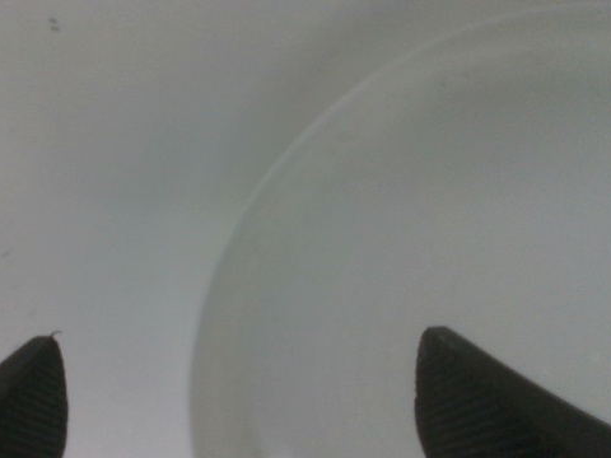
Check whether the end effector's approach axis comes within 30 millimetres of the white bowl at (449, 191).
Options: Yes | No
No
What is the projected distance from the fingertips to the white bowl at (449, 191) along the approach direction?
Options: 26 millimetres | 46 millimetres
46 millimetres
